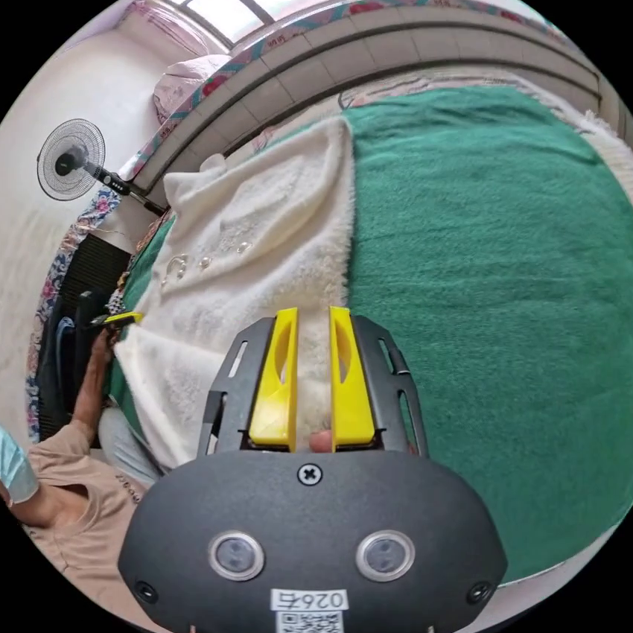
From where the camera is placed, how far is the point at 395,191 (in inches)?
9.13

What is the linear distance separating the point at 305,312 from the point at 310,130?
0.355 metres

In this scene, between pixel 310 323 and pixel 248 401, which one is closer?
pixel 248 401

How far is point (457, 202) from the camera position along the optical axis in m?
0.188

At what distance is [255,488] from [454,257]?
231mm

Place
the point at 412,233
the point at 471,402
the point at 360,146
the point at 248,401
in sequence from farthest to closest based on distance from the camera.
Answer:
the point at 360,146
the point at 412,233
the point at 471,402
the point at 248,401

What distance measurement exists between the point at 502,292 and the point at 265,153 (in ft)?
1.604

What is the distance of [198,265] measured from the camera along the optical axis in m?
0.399

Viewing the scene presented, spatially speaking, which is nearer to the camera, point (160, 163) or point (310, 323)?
point (310, 323)

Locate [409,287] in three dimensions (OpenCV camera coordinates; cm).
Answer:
(9.3, -2.9, 19.5)

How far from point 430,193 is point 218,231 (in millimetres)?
384

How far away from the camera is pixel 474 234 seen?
17.2 cm

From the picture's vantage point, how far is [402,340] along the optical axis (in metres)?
0.185

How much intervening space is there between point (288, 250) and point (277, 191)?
0.494 feet

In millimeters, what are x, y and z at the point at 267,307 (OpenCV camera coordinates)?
(-57, -11, 239)

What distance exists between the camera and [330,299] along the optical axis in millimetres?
207

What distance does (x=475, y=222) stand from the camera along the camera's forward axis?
0.569 feet

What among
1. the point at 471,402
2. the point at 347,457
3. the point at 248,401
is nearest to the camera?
the point at 347,457

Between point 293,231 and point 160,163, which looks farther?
point 160,163

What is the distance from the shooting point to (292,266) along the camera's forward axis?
0.240 m

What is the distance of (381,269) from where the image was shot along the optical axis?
0.215 meters

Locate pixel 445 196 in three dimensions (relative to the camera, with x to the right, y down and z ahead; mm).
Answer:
(153, -142, 197)

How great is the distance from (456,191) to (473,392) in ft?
0.735
